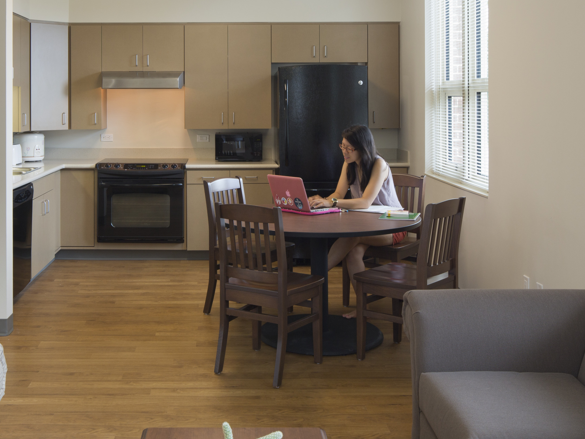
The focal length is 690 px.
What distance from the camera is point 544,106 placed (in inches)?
147

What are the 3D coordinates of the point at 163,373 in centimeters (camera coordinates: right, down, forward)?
(-67, 79, 357)

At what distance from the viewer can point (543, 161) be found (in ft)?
12.3

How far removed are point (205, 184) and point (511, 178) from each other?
1.78 m

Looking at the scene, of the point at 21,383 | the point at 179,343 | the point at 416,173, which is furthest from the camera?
the point at 416,173

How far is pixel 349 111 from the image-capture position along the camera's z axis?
6.02 metres

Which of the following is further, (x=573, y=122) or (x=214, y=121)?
(x=214, y=121)

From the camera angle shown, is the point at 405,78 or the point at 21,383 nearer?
the point at 21,383

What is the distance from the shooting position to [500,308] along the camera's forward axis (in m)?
2.55

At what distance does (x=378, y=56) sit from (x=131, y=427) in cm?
445

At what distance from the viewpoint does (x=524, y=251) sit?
4.02 metres

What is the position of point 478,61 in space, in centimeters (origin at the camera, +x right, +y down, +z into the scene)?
(126, -109, 479)

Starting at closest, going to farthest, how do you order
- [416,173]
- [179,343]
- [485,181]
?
[179,343] < [485,181] < [416,173]

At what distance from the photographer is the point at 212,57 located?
6.26 m

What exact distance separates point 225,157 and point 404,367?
3295mm

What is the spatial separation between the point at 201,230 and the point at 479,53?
2.81 m

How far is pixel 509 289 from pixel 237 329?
193 centimetres

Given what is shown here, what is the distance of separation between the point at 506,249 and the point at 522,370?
1806 millimetres

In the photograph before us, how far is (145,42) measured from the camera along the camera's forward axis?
243 inches

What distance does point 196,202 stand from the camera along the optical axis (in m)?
6.19

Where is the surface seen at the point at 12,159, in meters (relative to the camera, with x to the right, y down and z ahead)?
(-1.92, -0.41, 4.55)

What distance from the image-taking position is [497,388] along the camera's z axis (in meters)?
2.33

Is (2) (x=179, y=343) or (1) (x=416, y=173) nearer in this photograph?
(2) (x=179, y=343)
